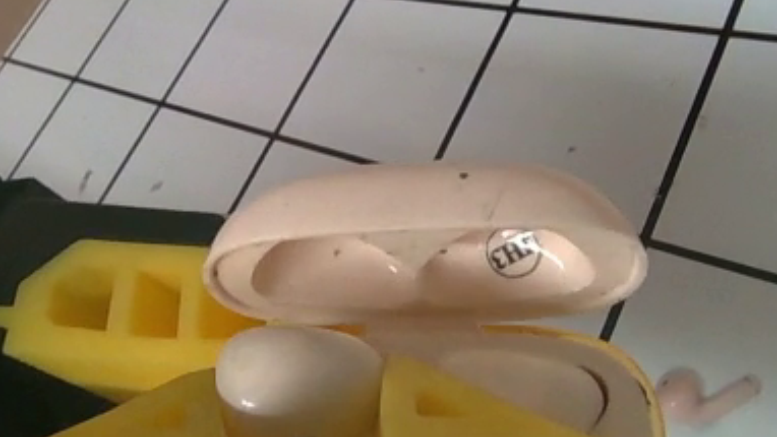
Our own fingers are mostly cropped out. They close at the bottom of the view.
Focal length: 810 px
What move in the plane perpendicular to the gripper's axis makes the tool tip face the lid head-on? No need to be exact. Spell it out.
Right two centimetres; up one centimetre.
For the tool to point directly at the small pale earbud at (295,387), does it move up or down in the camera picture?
Up.
